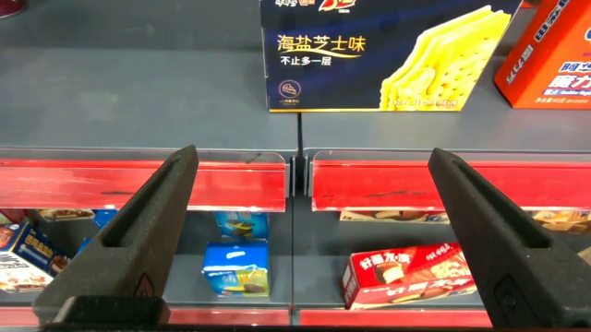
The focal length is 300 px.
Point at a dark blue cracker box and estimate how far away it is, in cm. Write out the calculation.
Location: (235, 271)
Endpoints: (202, 270), (268, 268)
Size in the image = √((268 − 202)² + (270 − 268)²) = 66 px
True size ≈ 9.7 cm
Depth = focal length × true size / size in the image = 300 × 9.7 / 66 = 44.1 cm
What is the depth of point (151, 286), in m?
0.081
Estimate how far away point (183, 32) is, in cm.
33.6
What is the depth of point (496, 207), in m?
0.091
